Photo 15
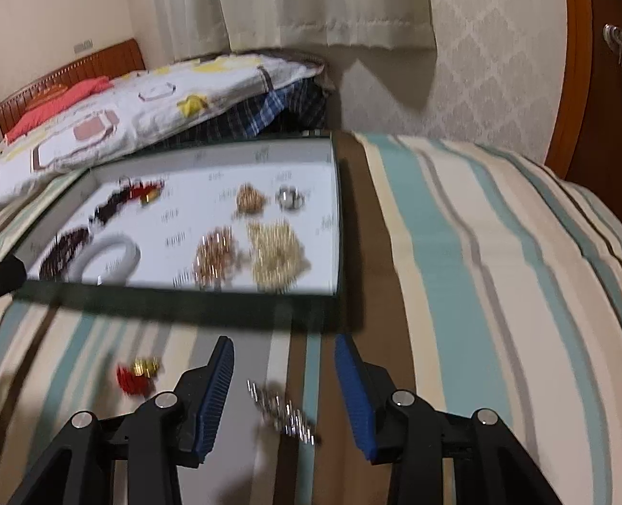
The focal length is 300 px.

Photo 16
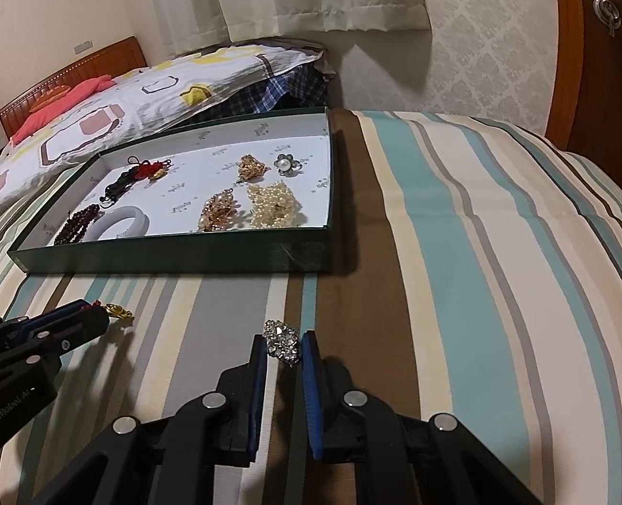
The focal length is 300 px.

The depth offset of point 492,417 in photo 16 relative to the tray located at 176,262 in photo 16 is -2.9 inches.
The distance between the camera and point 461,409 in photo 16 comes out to 4.2 inches.
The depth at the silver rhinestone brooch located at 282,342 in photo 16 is 5.0 inches.
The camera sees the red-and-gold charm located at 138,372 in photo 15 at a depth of 5.2 inches.
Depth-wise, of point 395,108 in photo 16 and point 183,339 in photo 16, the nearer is point 183,339 in photo 16.
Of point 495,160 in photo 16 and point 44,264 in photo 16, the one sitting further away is point 495,160 in photo 16.
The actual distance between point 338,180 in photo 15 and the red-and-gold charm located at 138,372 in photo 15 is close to 7.6 inches.
